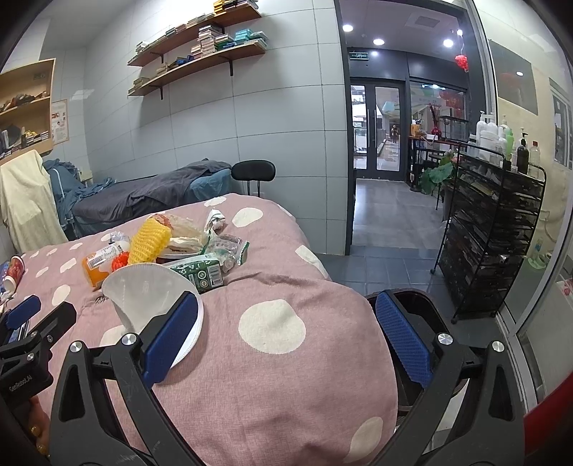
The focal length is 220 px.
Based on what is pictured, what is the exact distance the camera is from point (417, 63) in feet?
9.242

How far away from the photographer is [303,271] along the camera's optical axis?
0.303m

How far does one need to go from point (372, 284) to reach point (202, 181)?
116.0cm

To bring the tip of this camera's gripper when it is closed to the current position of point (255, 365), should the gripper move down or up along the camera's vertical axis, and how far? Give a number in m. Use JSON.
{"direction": "down", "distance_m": 0.080}

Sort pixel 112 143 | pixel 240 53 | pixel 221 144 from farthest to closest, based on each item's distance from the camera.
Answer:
pixel 112 143 → pixel 221 144 → pixel 240 53

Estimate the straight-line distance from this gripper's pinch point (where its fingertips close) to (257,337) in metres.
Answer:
0.094

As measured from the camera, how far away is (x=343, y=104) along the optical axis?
114.6 cm

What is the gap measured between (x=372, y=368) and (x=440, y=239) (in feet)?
7.491

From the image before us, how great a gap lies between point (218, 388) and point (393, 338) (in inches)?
5.75

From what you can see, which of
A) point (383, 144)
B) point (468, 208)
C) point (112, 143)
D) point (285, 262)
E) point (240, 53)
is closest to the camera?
point (285, 262)

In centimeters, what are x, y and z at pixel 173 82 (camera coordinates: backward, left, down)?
(-129.5, 92.1, -120.5)

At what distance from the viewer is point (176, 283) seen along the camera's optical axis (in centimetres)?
21.0

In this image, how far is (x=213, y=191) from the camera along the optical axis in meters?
1.154

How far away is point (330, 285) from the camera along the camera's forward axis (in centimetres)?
26.2

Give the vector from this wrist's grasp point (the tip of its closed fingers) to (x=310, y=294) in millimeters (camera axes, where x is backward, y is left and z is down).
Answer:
(-122, -25, 37)

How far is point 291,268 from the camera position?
0.304m

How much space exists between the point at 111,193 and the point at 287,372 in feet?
6.269

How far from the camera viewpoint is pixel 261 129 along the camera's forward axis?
1.345 metres

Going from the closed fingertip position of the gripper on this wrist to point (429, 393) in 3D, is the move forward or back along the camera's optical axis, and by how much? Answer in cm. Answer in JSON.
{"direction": "back", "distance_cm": 8.8}

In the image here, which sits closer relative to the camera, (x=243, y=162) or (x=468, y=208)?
(x=468, y=208)

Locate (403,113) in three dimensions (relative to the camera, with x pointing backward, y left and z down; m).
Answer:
(-3.427, -2.263, -2.331)

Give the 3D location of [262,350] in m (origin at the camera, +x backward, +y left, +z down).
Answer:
(-0.179, 0.023, 0.108)

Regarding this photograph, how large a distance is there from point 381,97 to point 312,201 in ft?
11.519

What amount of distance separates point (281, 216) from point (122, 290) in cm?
37.4

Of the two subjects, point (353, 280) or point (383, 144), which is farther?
point (383, 144)

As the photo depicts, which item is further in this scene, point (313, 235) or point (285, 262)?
point (313, 235)

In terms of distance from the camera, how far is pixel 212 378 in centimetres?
15.2
